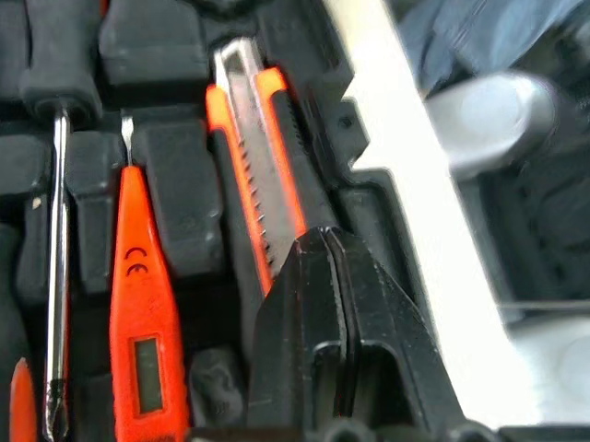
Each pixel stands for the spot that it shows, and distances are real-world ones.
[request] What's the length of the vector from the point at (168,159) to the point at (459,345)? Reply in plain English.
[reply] The point at (459,345) lies at a distance from the point at (168,159) of about 0.109 m.
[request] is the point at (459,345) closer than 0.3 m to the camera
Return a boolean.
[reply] true
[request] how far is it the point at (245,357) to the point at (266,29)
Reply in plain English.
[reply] The 3D distance between the point at (245,357) and the point at (266,29) comes to 0.115 m.
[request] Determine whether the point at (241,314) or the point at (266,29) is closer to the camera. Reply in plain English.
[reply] Of the point at (241,314) and the point at (266,29), the one in front from the camera's view is the point at (241,314).
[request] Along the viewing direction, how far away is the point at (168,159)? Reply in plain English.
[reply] The camera sees the point at (168,159) at a depth of 0.109 m.
